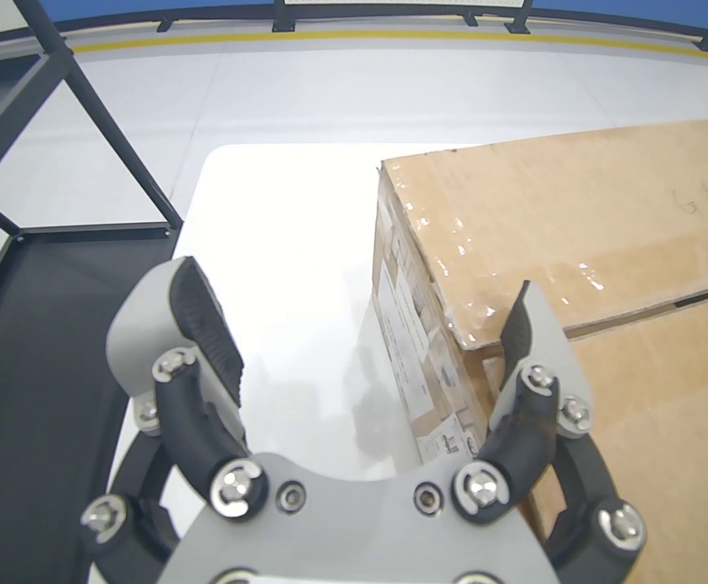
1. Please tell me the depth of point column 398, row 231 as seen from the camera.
around 17.4 centimeters
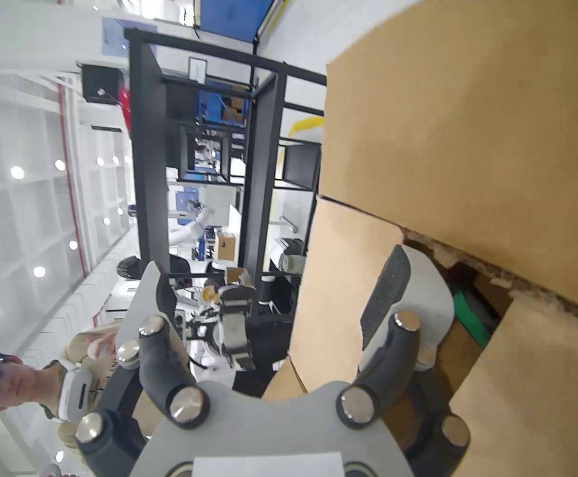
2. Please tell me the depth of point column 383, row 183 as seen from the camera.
around 14.7 centimeters
